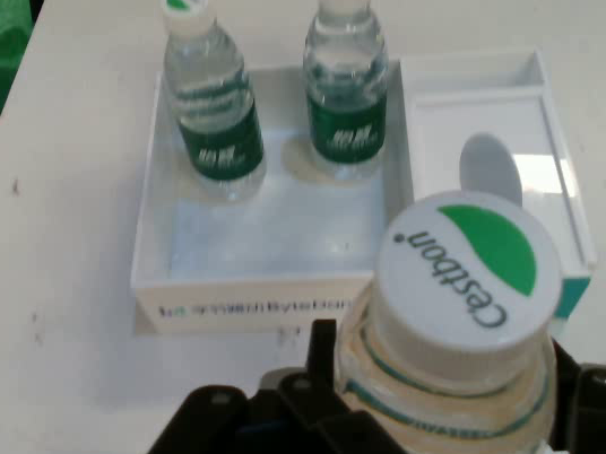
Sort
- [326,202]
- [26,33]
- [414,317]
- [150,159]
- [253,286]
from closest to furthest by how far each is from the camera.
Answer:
[414,317], [253,286], [150,159], [326,202], [26,33]

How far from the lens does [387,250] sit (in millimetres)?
134

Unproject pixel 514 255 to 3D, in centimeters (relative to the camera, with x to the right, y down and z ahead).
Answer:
(4.0, 0.6, 13.1)

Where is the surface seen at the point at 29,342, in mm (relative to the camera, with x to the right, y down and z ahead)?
(-209, 89, 525)

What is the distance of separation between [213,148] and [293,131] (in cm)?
12.3

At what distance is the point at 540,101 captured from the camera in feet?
1.670

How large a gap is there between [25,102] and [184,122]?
257 millimetres

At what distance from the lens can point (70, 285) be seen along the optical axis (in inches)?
21.63

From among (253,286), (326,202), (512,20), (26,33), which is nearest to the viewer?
(253,286)

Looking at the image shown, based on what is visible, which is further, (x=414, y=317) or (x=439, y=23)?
(x=439, y=23)

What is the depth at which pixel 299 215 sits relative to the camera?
0.564m

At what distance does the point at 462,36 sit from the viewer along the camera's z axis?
663 mm

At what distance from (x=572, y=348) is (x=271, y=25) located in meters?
0.420

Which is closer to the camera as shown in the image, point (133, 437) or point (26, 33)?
point (133, 437)

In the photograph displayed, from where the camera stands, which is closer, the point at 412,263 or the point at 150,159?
the point at 412,263

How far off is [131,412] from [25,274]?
0.156 metres

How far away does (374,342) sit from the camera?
141 mm

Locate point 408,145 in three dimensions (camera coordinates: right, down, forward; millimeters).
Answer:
(77, -60, 499)

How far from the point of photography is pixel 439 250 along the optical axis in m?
0.133

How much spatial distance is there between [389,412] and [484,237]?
0.042 m

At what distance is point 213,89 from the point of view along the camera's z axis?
467mm

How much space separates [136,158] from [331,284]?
25.8cm

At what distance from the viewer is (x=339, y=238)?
54.8 cm
